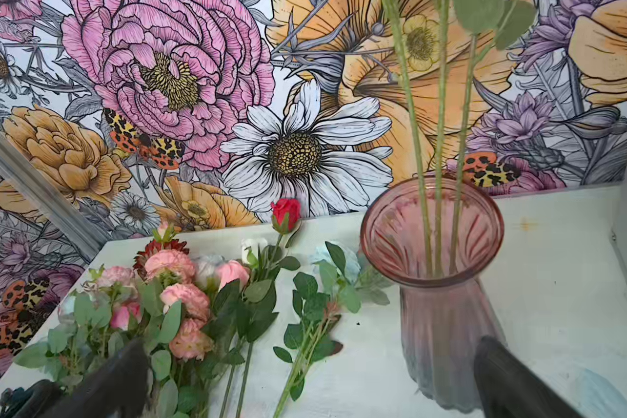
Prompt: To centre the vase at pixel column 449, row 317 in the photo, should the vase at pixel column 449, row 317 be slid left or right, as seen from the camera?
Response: Left

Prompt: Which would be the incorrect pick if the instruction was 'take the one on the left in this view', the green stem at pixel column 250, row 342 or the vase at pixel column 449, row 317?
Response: The vase

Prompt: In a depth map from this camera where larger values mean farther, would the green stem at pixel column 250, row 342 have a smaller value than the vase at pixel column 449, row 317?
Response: No

